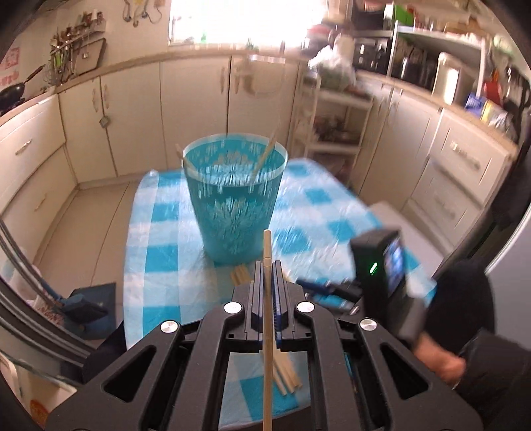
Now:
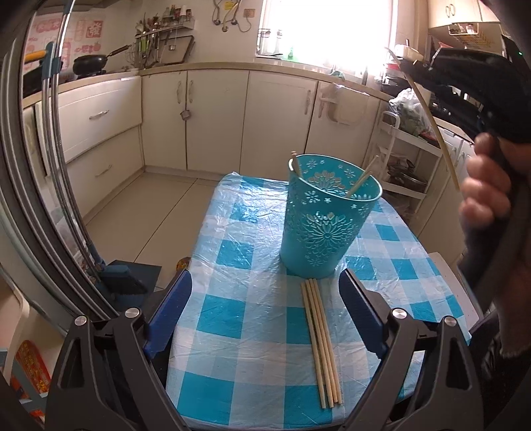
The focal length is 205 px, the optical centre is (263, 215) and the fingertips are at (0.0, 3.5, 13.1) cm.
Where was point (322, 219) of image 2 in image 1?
[225, 208]
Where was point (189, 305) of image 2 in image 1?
[131, 322]
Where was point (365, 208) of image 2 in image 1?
[266, 187]
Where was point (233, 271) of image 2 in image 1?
[162, 277]
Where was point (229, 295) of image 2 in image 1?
[163, 302]
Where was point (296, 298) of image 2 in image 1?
[228, 289]
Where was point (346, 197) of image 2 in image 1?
[252, 176]
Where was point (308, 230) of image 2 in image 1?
[214, 221]
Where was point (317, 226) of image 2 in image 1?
[221, 216]
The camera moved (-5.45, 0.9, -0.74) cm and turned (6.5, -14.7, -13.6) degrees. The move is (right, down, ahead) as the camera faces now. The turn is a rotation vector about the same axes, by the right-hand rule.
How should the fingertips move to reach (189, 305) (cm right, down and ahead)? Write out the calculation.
Same point in image 1: (131, 322)
Lens distortion: too large to triangulate
Estimated depth: about 23.7 cm
Right of the camera: about -9.7 cm
Down from the camera: about 11.8 cm
From the fingertips = (right, down, depth) - fingertips = (-9.7, 11.8, 23.7) - (0.0, 3.5, 13.1) = (-9.7, 8.3, 10.6) cm
Is that point where the fingertips would close? no
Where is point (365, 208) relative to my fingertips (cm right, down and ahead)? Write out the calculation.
Same point in image 1: (266, 187)
Lens distortion: too large to triangulate
Estimated depth: about 21.5 cm
Right of the camera: about 11.6 cm
Down from the camera: about -0.8 cm
From the fingertips = (right, down, depth) - fingertips = (11.6, -0.8, 21.5) - (0.0, 3.5, 13.1) = (11.6, -4.3, 8.4) cm
Is that point where the fingertips would close? no
